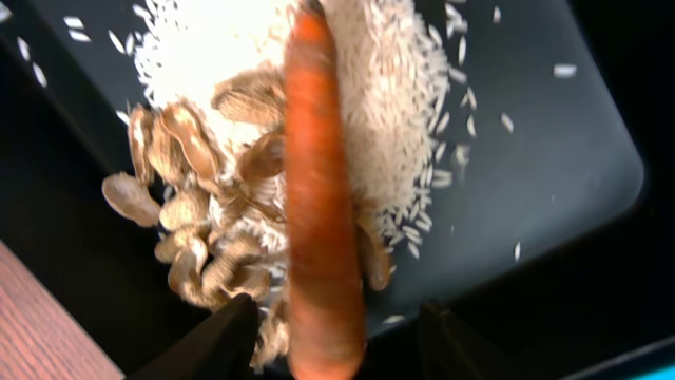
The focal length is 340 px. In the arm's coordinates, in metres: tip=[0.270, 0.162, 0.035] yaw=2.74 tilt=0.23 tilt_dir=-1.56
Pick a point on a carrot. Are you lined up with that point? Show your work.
Carrot: pixel (327, 318)
Going straight down, the gripper lands at: (337, 299)
Gap right in the image ≈ -0.003 m
Gap up in the image ≈ -0.006 m
Image right, in the arm's axes = (cos(yaw), sin(yaw)) = (cos(2.74), sin(2.74)) = (-0.920, 0.391)
Image up, in the arm's axes = (-sin(yaw), cos(yaw)) = (-0.391, -0.920)
Move = gap right · image right + gap up · image up = -0.003 · (-0.920, 0.391) + (-0.006) · (-0.391, -0.920) = (0.005, 0.004) m
Target = tip + move = (0.270, 0.162) + (0.005, 0.004) = (0.275, 0.166) m
Length of the move = √(0.005² + 0.004²) = 0.006 m
Lined up (within 0.02 m)? 0.006 < 0.02, so yes
